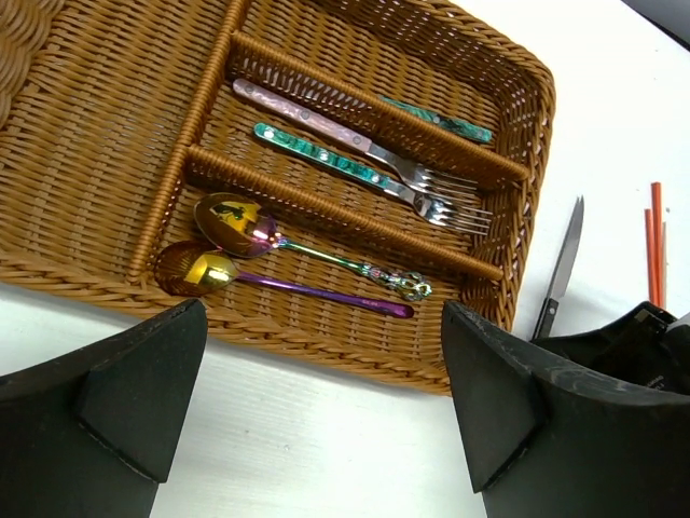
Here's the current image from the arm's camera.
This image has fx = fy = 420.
Prompt: I'd like the distance from the camera to the tray at (98, 130). (in meters) Round it. Answer in JSON.
Response: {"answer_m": 0.29}

Prompt: Could you figure out which of the spot at (498, 147) and the spot at (320, 346) is farther away? Answer in JSON.
Response: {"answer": "spot at (498, 147)"}

Prompt: closer one? the spot at (475, 160) / the chopsticks at (654, 239)
Answer in JSON.
Response: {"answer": "spot at (475, 160)"}

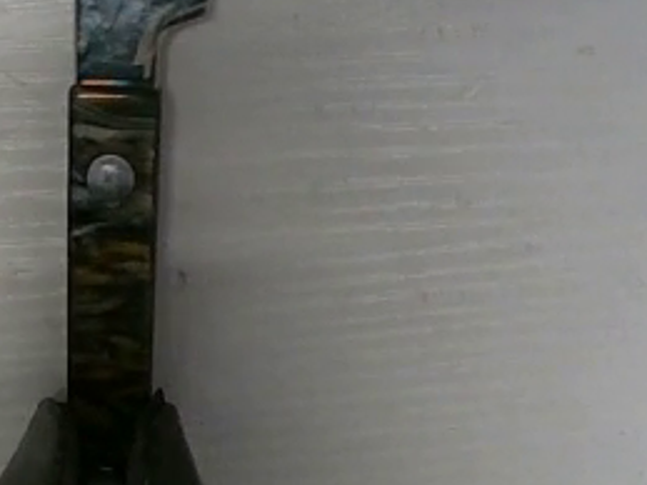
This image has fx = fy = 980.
Prompt: I'd like the distance from the camera to the spot at (268, 98). (in meters) Round it. Answer in JSON.
Response: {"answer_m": 0.13}

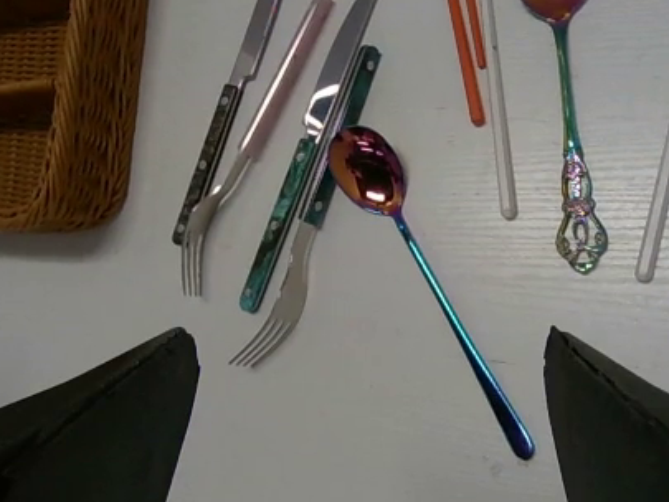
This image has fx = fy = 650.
Prompt: I'd like the distance from the camera to the rainbow spoon at (430, 281). (in meters) Round it. Answer in JSON.
Response: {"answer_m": 0.36}

